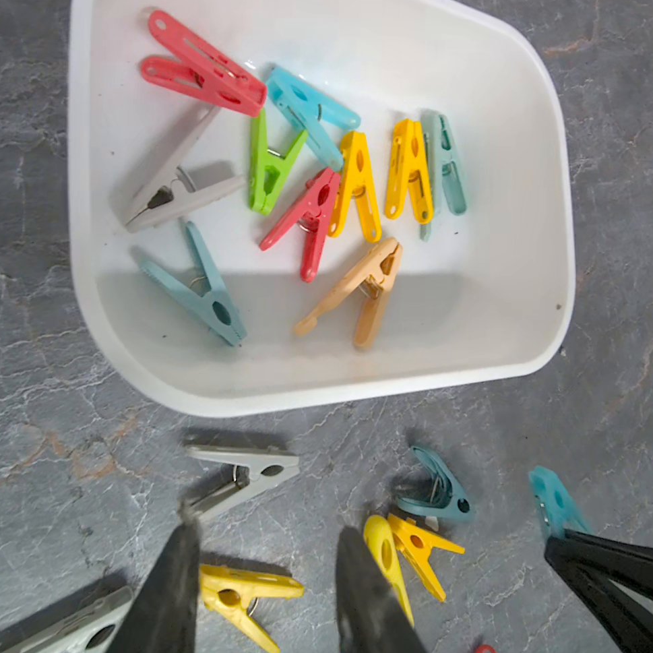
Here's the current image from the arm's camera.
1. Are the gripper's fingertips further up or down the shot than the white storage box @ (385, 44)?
The gripper's fingertips are further down in the shot.
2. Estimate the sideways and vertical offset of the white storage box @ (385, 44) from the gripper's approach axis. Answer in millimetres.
Go 61 mm right and 88 mm up.
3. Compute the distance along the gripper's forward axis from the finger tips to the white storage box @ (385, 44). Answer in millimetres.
189 mm or so.
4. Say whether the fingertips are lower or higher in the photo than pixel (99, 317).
In the photo, the fingertips appear lower than pixel (99, 317).
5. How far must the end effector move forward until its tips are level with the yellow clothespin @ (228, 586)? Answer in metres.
Something like 0.058 m.
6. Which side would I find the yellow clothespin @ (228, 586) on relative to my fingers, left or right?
Looks like left.
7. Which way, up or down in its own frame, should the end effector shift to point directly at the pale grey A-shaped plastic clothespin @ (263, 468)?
You'd move down.
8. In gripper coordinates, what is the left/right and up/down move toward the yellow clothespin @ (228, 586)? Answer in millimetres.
It's 15 mm left and 109 mm down.
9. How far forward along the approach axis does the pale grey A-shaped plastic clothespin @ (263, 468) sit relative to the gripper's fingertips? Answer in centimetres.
Looks like 8.8 cm.
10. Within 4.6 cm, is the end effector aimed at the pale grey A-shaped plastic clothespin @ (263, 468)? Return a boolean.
false
